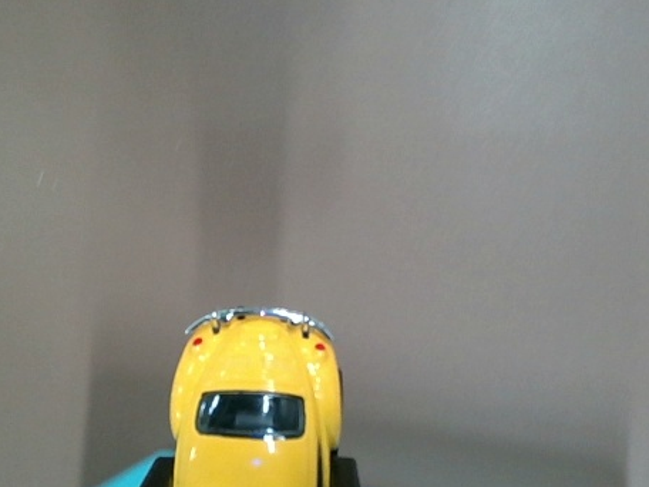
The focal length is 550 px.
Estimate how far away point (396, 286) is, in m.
0.32
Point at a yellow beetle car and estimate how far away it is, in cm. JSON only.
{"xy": [256, 380], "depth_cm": 14.5}
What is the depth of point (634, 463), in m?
0.31
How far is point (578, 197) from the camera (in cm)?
30.6
